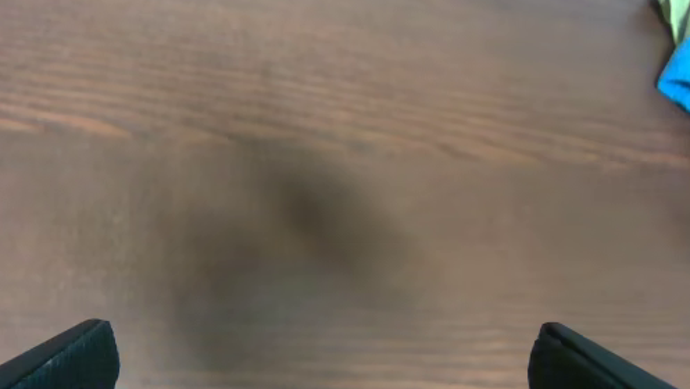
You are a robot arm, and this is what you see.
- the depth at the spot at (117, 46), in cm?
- About 34.1cm
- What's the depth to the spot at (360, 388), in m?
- About 0.283m
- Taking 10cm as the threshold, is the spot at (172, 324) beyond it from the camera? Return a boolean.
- True
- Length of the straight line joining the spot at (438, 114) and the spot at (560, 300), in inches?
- About 7.1in
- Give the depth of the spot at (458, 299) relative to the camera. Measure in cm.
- About 33.0cm
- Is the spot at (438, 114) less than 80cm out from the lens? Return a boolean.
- True
